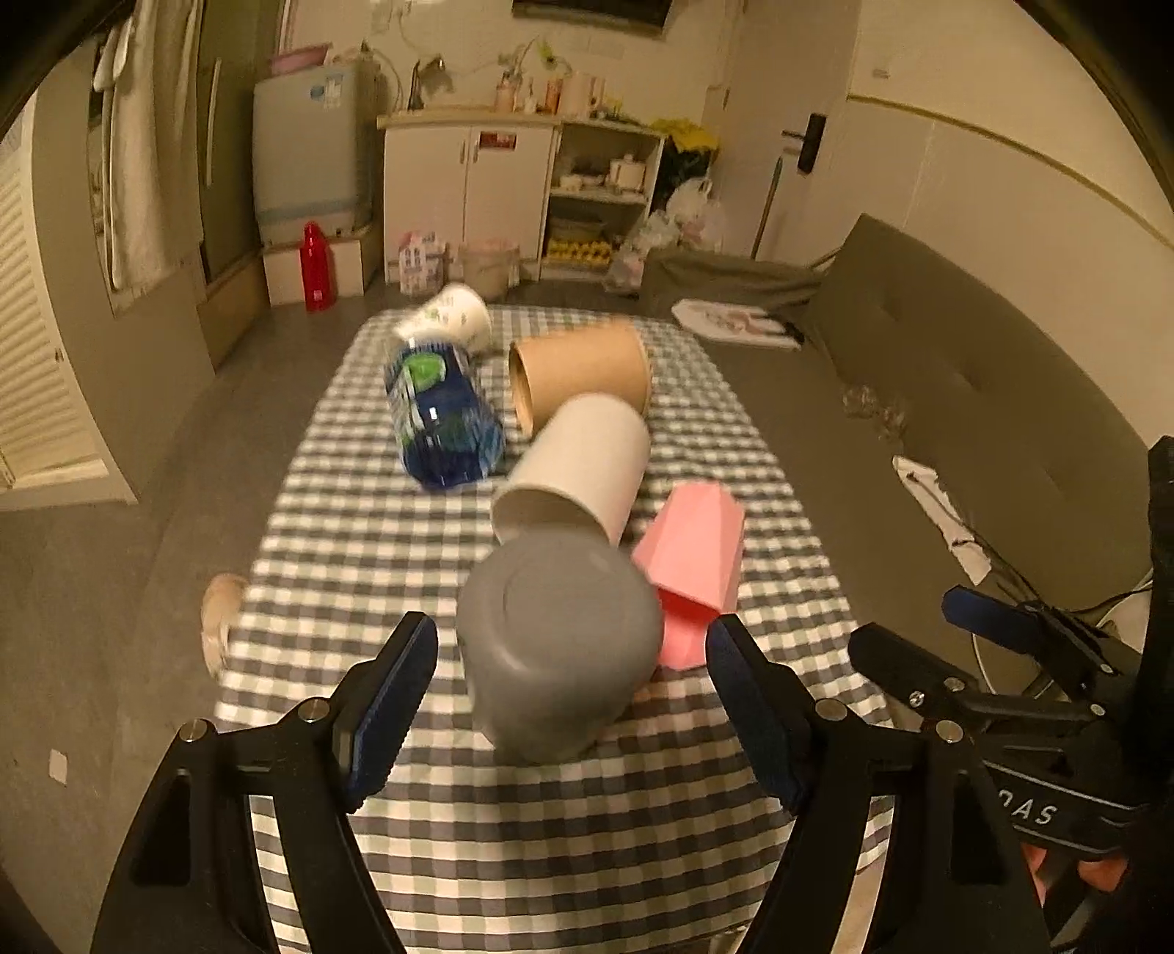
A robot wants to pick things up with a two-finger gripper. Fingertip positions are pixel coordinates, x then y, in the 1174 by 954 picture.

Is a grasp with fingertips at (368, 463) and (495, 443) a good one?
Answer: No

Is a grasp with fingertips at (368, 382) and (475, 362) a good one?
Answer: Yes

